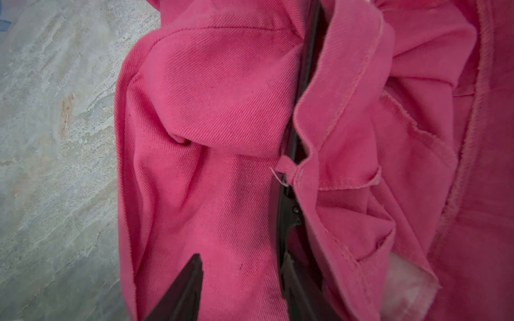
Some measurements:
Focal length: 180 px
What planar nudge makes the fingers point straight at the edge-on belt at pixel column 294, row 139? Roughly is fine.
Answer:
1 in to the right and 2 in up.
After going 0.4 in forward, am I still short of the edge-on belt at pixel column 294, row 139?
Answer:
Yes.
